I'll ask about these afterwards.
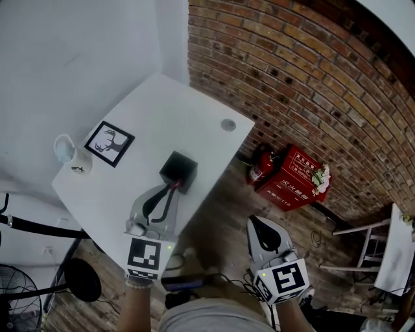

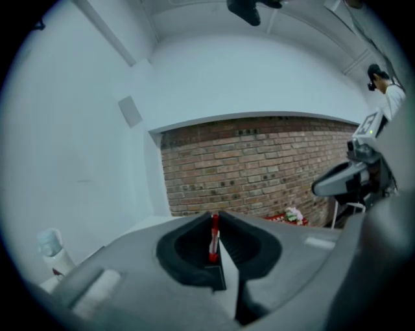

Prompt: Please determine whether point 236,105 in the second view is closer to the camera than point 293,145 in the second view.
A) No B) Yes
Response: B)

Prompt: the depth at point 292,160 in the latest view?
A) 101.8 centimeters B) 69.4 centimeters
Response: B)

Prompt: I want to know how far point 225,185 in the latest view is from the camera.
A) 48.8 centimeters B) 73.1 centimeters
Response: B)

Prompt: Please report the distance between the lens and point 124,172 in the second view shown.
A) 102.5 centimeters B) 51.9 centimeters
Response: B)

